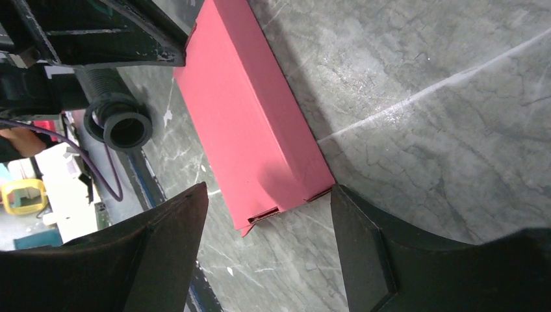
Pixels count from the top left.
Camera-wise, pixel <186, 174> or pixel <263, 15>, which is closer?
pixel <263, 15>
Say the depth of pixel <52, 216>. I need it in centimeters.
around 244.7 centimetres
Work out how far pixel <34, 195> is from pixel <376, 256>. I need it in centimeters.
around 338.1 centimetres
From where the camera is, is pixel <34, 195> the more distant one compared to pixel <106, 238>? (Y/N)
Y
Which is the closer of the two, pixel <376, 256> or pixel <189, 95>?
pixel <376, 256>
How far do you reckon pixel <186, 174> is from pixel <52, 216> (centimeters)?
around 290.5 centimetres
Give an estimate of the distance between pixel <189, 95> and pixel <263, 15>. I need it in centimeters.
around 7.8 centimetres
